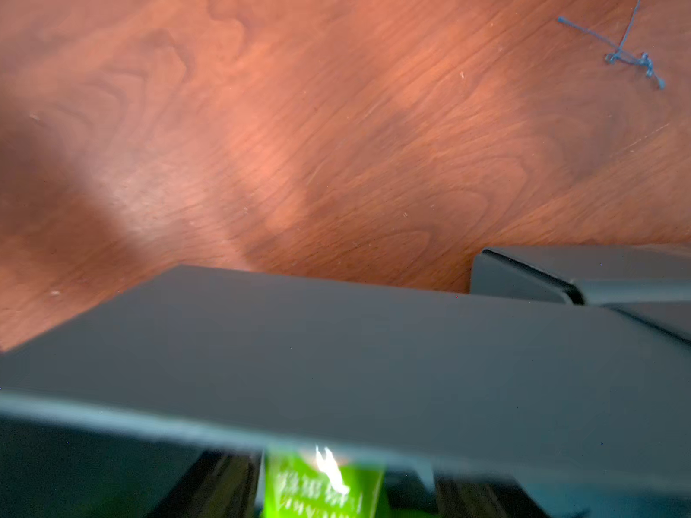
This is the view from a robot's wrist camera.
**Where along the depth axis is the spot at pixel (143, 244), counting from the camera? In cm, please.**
15.9 cm

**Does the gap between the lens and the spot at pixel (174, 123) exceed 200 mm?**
No

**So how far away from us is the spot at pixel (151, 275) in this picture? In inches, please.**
6.4 in

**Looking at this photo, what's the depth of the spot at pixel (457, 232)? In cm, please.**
17.0 cm

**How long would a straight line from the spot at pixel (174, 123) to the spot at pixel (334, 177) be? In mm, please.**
83 mm

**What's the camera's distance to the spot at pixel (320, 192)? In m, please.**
0.160 m

